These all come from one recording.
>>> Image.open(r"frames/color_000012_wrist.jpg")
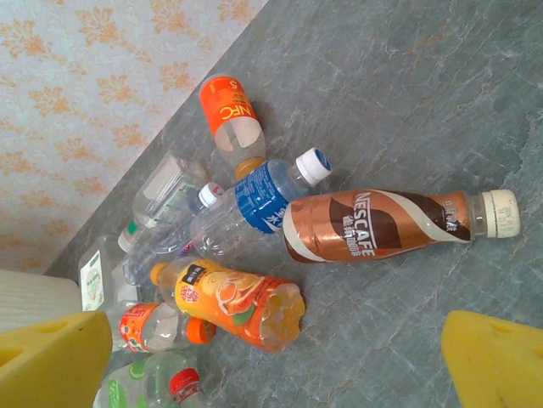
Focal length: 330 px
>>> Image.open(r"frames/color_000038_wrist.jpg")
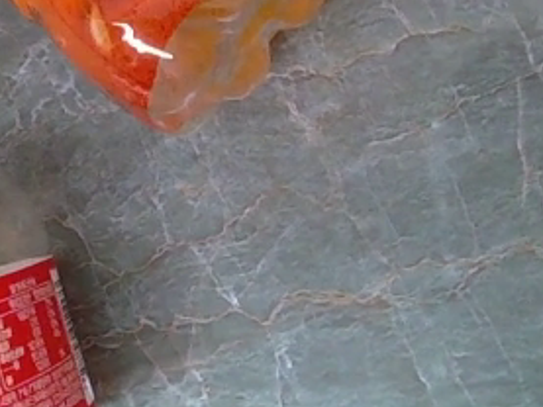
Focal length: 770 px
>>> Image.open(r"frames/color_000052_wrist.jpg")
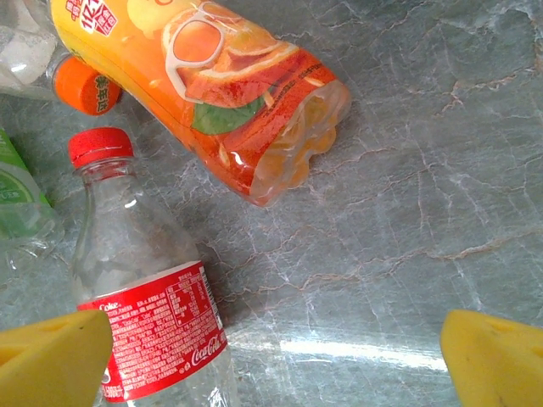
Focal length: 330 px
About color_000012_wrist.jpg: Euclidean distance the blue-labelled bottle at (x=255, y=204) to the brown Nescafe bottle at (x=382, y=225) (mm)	122
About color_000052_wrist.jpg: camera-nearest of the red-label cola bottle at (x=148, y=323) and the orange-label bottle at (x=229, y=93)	orange-label bottle
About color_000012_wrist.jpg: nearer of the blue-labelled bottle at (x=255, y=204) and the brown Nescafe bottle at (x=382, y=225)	brown Nescafe bottle
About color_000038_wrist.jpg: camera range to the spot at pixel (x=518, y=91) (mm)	172
